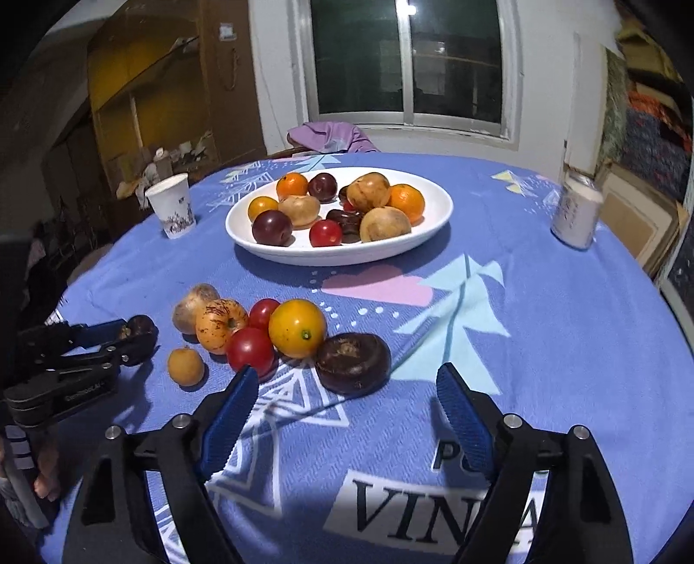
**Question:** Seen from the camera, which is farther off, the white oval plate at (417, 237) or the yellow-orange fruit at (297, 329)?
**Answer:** The white oval plate

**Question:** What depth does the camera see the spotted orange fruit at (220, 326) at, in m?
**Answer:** Around 0.159 metres

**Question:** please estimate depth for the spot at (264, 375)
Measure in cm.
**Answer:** Around 15.8 centimetres

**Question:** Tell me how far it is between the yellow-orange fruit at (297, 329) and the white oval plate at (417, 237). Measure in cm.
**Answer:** Around 12.2 centimetres

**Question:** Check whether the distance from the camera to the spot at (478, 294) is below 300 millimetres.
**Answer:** Yes

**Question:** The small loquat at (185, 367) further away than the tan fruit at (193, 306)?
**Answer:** No

